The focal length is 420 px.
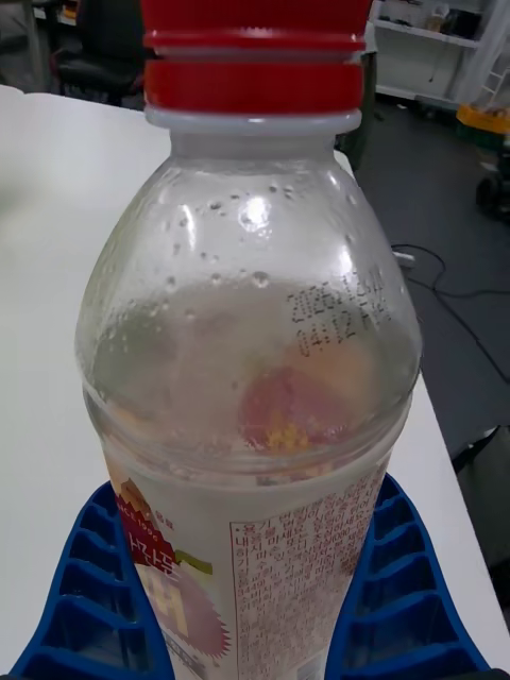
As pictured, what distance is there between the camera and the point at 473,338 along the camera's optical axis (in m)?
1.930

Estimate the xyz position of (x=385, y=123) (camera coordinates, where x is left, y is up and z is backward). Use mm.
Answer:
(-1473, 2449, -4643)

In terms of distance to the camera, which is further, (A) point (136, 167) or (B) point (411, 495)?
(A) point (136, 167)

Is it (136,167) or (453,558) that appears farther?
(136,167)

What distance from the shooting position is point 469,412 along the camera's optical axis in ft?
5.218

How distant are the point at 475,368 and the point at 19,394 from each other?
1.865 m

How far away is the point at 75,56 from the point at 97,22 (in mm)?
215

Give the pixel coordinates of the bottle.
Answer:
(250,352)

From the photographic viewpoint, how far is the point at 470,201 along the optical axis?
319.8 centimetres

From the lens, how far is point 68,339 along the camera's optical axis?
0.318m

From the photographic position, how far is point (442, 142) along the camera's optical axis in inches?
171.69

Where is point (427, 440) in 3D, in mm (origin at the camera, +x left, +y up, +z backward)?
(-128, -72, -305)

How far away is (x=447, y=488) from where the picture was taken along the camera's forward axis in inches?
10.89

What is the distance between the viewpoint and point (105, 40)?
2.310 meters

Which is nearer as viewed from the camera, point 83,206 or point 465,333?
point 83,206

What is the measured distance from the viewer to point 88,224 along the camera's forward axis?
1.460 ft

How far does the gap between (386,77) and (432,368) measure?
14.208 feet

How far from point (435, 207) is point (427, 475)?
3.164 metres
